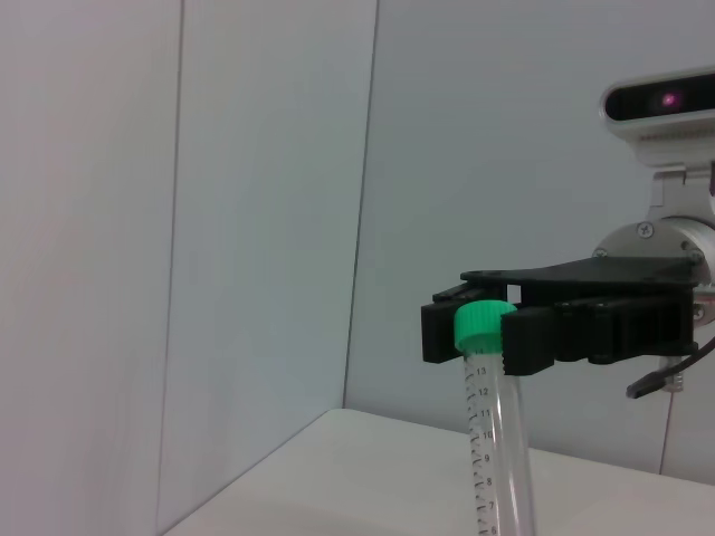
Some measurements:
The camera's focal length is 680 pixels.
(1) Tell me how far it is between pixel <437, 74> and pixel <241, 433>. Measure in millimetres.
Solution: ~461 mm.
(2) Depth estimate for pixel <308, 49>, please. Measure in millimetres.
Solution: ~658 mm.
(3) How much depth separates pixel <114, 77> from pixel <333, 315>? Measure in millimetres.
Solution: ~391 mm.
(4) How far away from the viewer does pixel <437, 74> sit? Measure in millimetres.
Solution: ~797 mm.
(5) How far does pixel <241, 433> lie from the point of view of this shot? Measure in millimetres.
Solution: ~643 mm.
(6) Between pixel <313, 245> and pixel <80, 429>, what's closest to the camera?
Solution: Pixel <80, 429>.
